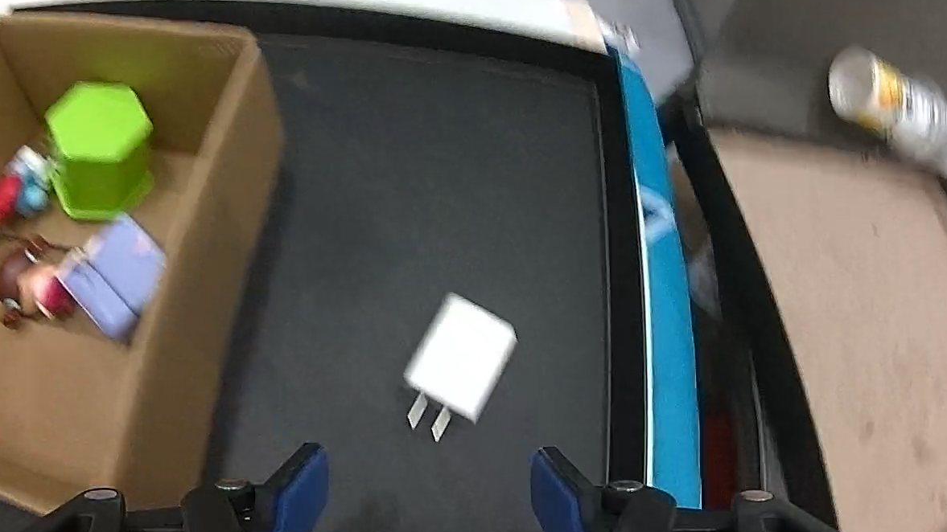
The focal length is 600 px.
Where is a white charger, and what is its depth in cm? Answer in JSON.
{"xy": [464, 367], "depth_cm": 27.9}
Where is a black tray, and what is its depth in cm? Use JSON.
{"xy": [412, 170], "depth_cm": 33.1}
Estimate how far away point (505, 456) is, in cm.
29.0
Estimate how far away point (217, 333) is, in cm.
24.4
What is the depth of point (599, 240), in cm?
33.4
